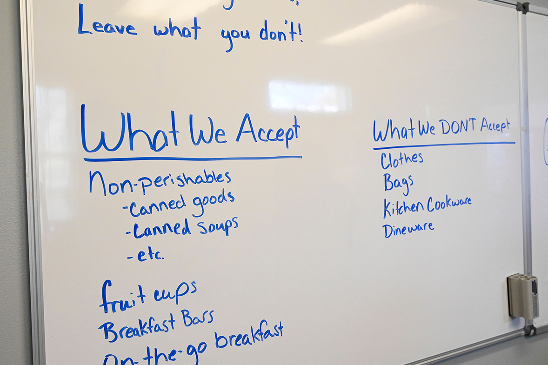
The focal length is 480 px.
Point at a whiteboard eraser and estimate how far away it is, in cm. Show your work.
Location: (523, 295)
Edge pixels: (519, 274), (527, 319)
Apparent size = √((527 − 519)² + (319 − 274)²) = 46 px
Actual size ≈ 12.0 cm
Distance = focal length × actual size ÷ apparent size = 480 × 12.0 ÷ 46 = 125.2 cm
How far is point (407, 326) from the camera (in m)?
1.11
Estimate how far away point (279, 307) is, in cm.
96.9
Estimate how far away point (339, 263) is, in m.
1.03
